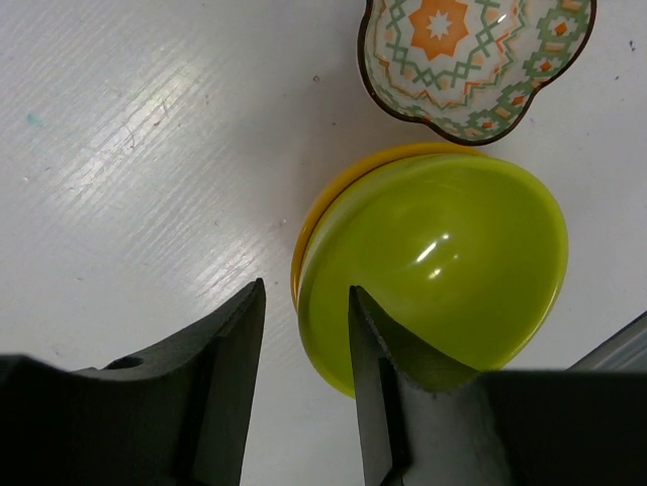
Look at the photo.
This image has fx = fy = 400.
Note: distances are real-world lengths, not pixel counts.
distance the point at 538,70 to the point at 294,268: 0.139 metres
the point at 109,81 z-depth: 0.174 metres
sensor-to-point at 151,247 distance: 0.208 metres
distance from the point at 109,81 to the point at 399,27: 0.133 metres
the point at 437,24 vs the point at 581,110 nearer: The point at 437,24
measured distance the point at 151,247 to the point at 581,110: 0.246 metres
